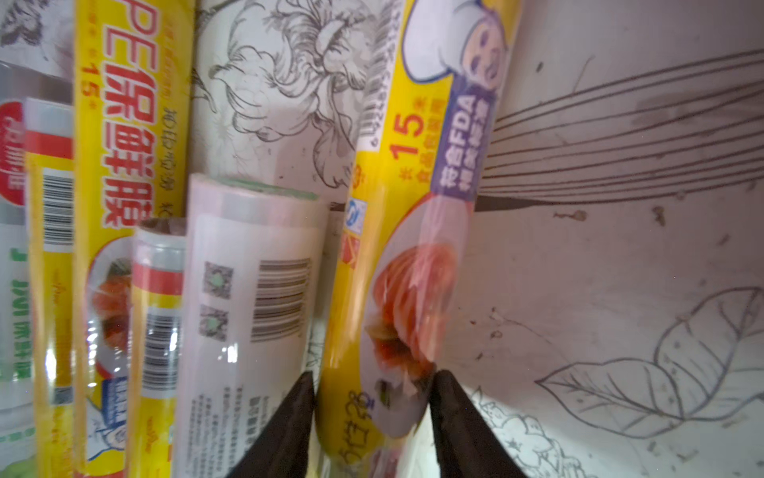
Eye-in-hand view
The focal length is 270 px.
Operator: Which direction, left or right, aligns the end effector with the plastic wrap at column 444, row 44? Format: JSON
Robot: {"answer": "right"}
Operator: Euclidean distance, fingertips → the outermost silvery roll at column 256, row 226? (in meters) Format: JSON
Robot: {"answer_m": 0.07}
